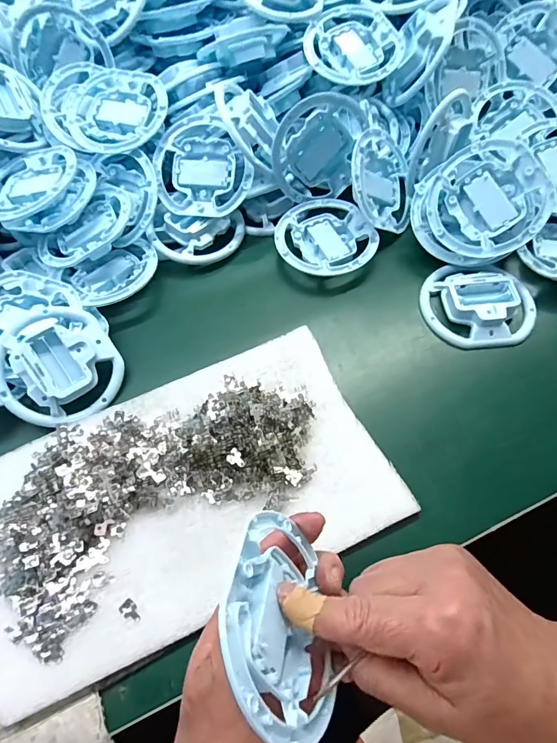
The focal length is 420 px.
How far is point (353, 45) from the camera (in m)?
0.449
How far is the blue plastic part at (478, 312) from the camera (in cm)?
39.7
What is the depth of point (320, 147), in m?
0.427
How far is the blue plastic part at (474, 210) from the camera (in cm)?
40.4
